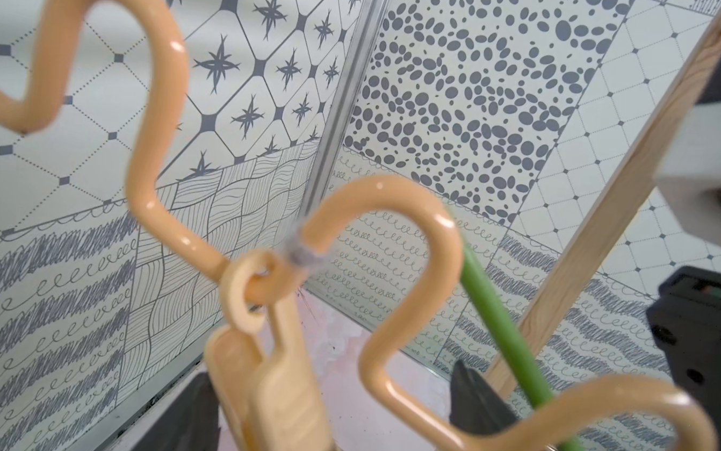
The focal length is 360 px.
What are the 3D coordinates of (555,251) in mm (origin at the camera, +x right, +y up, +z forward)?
(307, -34, 606)

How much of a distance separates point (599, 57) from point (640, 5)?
0.07 metres

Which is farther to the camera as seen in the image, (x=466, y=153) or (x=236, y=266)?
(x=466, y=153)

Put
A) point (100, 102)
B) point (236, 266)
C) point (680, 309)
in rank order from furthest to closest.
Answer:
point (100, 102)
point (680, 309)
point (236, 266)

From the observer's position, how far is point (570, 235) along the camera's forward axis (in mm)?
590

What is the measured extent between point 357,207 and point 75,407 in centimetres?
45.4

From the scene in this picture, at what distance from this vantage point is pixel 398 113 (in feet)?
2.04

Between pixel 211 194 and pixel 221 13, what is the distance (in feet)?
0.61

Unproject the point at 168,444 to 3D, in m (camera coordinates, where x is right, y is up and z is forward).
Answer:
(-0.037, -0.039, 0.072)

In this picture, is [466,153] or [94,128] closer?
[94,128]

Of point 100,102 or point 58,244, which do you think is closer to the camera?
point 100,102

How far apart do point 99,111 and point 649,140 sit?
388 millimetres

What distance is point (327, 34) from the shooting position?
50.1cm

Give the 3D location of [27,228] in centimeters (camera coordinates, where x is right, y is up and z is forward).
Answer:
(-22.8, -0.1, 23.2)

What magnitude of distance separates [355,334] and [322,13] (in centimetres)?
49.4

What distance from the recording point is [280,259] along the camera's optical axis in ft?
0.23

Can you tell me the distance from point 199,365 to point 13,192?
0.36 m

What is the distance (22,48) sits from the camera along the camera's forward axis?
182 mm

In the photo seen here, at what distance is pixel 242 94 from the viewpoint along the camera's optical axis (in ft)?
1.25

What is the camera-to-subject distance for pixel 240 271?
0.07 metres

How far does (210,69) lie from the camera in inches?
12.60

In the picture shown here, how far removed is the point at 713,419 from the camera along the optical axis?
0.384 feet

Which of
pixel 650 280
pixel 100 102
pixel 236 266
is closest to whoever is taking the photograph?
pixel 236 266
